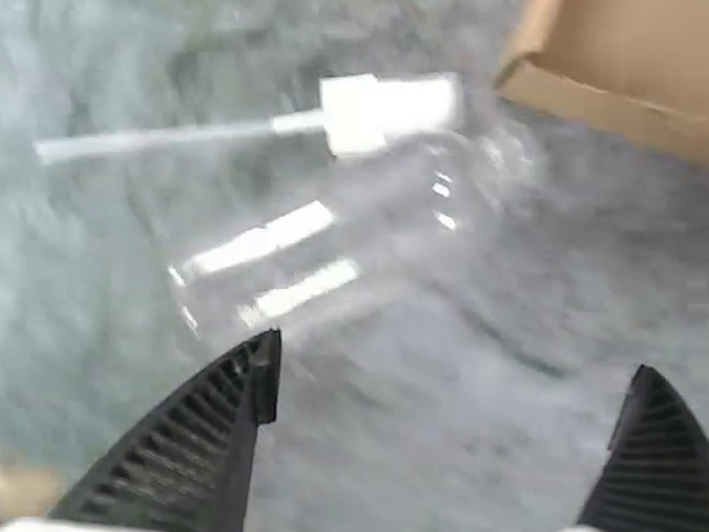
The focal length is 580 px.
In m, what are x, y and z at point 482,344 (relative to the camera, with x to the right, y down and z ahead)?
(0.044, 0.027, 0.200)

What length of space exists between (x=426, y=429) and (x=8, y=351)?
15.9 centimetres

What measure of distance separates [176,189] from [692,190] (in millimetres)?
172

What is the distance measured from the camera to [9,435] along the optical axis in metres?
0.225

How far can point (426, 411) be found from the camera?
0.205 meters

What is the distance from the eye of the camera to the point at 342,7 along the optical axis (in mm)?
194

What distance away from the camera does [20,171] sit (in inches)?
8.32

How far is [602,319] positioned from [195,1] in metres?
0.174

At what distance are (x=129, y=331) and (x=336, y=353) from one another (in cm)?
7.7

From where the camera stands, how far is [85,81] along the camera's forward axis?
0.205m

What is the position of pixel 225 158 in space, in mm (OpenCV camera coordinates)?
(-45, -38, 203)

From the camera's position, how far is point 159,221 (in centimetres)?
20.8

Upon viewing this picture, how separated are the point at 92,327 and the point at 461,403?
137mm

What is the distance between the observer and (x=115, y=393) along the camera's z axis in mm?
218

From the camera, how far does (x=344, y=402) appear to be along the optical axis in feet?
0.682

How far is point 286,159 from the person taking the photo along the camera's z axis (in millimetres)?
201

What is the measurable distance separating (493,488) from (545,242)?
88mm

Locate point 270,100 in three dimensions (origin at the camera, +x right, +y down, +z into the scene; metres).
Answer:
(-0.029, -0.057, 0.199)
